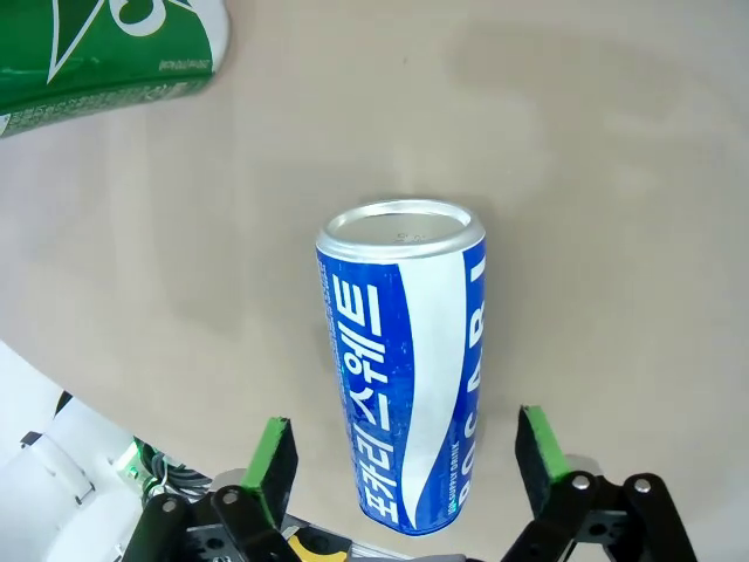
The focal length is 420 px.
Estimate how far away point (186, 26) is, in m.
0.118
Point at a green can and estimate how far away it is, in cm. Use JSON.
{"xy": [76, 57], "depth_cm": 8.3}
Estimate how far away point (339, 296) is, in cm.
11.9
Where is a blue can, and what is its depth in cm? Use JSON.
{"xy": [402, 262], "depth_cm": 10.8}
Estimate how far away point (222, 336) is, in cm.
21.4
